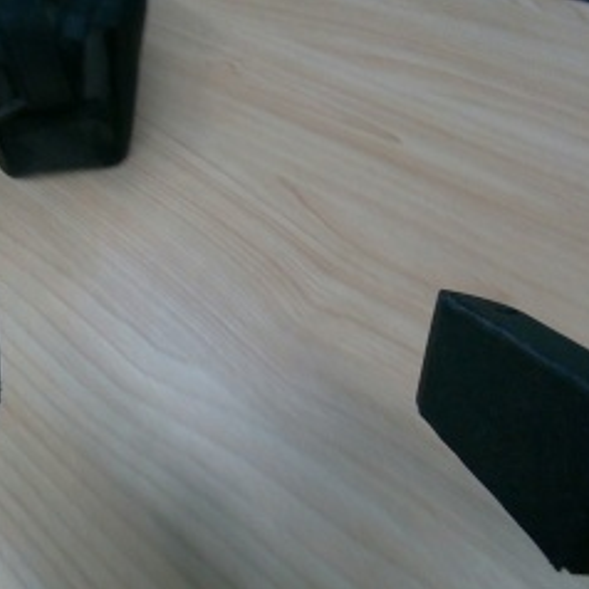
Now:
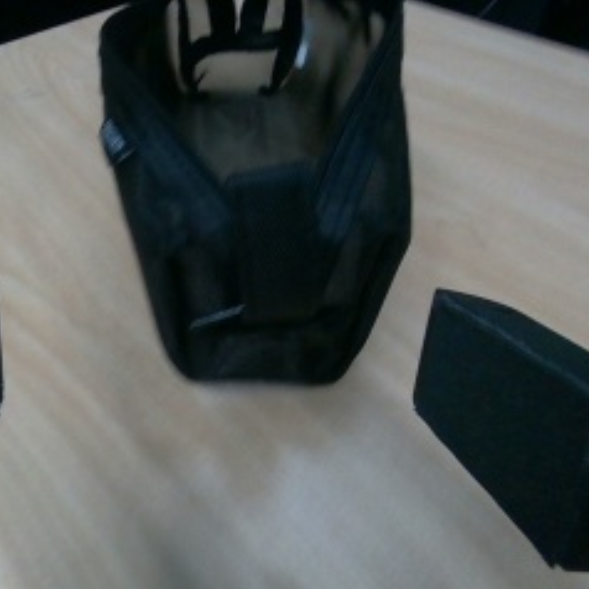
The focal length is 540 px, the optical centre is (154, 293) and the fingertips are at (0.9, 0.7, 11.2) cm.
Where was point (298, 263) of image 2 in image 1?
[54, 55]
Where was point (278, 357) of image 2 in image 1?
[72, 151]
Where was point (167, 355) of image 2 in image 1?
out of view
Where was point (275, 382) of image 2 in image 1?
[76, 169]
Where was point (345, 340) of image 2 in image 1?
[114, 124]
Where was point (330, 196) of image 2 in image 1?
[70, 9]
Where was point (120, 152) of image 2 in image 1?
out of view
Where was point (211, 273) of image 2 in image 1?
[1, 73]
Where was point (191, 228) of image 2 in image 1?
out of view
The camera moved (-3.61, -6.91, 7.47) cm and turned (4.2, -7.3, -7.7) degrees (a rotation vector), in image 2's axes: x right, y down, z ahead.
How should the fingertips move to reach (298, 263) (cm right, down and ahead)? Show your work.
Same point in image 1: (54, 55)
Lens distortion: small
With the camera's turn undone = (54, 55) rotated by (-4.2, 7.3, 7.7) degrees = (154, 97)
Shift in y = 97 − 263 = -166 px
Pixels from centre = 97 − 293 = -196 px
Depth = (focal length × move down − pixels from centre × move ahead) / shift = (540 × (-6.91) − (-196) × 7.47) / (-166) = (-3731.4 − (-1464.12)) / (-166) = -2267.28 / (-166) = 13.7 cm
Right of the camera = (x − centre x) × depth / focal length = (298 − 154) × 13.7 / 540 = 3.7 cm
Down from the camera = (y − centre y) × depth / focal length = (263 − 293) × 13.7 / 540 = -0.8 cm
From the fingertips = (right, down, depth) − fingertips = (3.7, -0.8, 13.7) − (0.9, 0.7, 11.2) = (2.8, -1.5, 2.5) cm
Is that point where the fingertips would close? no
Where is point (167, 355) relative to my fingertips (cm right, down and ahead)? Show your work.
Same point in image 1: out of view, so can't triangulate
Depth by eye ≈ 17.4 cm
Right of the camera = (x − centre x) × depth / focal length = (167 − 154) × 17.4 / 540 = 0.4 cm
Down from the camera = (y − centre y) × depth / focal length = (355 − 293) × 17.4 / 540 = 2.0 cm
From the fingertips = (right, down, depth) − fingertips = (0.4, 2.0, 17.4) − (0.9, 0.7, 11.2) = (-0.5, 1.3, 6.2) cm
Is that point where the fingertips would close? no
